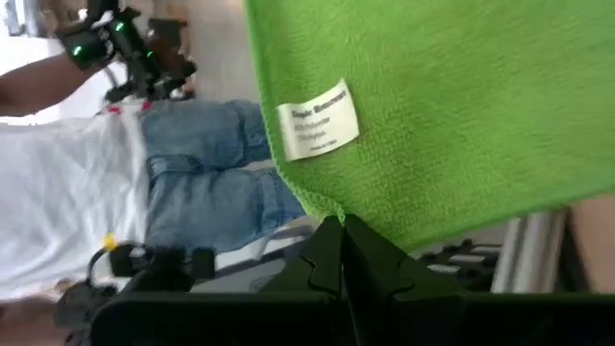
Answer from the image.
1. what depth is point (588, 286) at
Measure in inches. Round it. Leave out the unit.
7
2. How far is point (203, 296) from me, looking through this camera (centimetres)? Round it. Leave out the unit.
3
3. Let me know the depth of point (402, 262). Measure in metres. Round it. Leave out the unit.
0.07
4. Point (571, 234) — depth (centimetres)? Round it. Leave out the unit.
19
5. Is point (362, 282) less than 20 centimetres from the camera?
Yes.
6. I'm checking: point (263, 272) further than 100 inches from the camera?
No.
